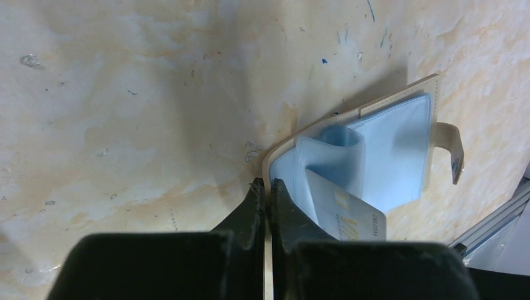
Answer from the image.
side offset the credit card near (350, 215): Right: 0.043 metres
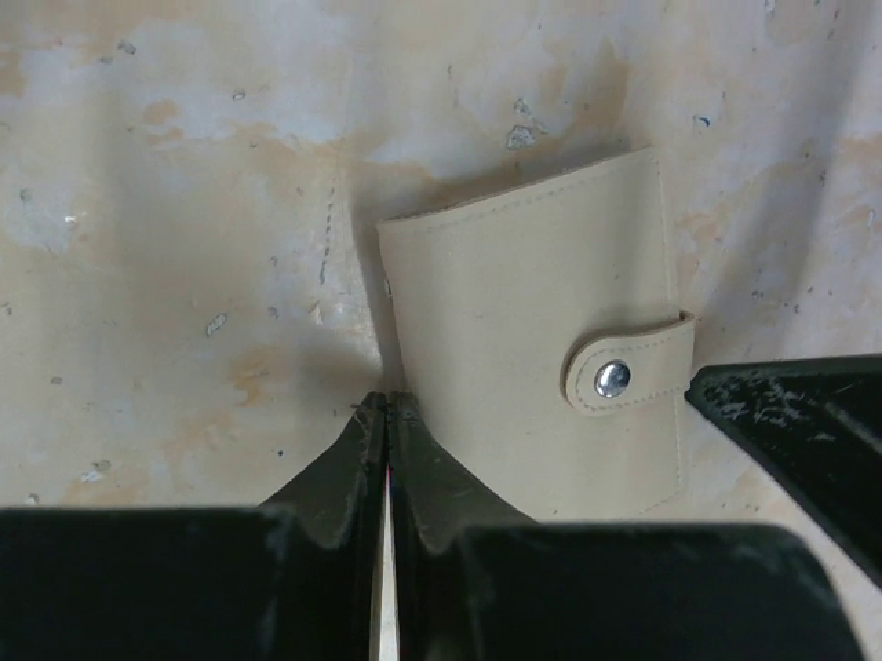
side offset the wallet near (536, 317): Right: 0.036 metres
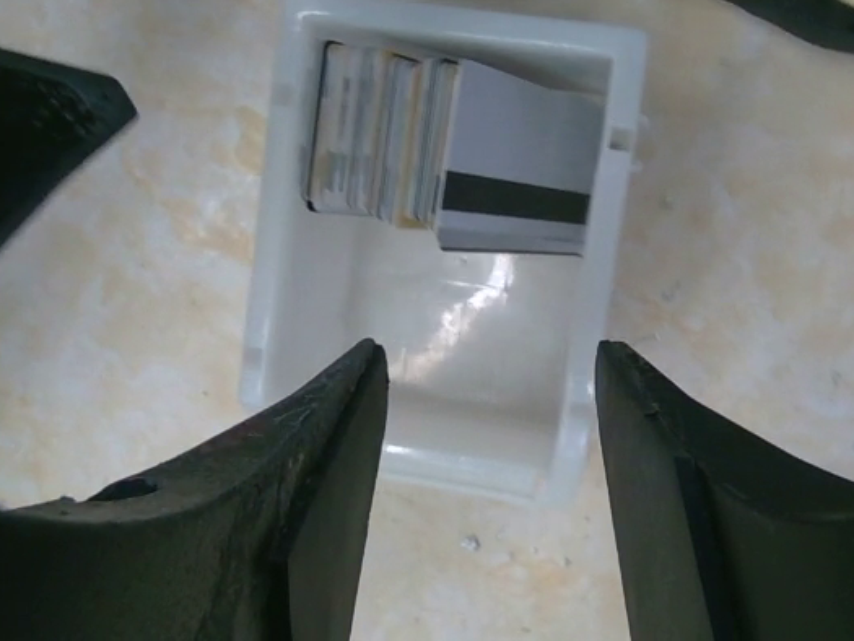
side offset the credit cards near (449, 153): Left: 0.016 metres
